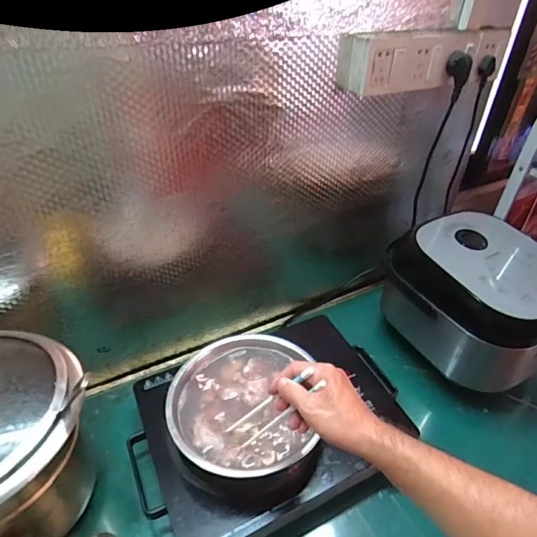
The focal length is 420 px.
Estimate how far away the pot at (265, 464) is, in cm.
64.4
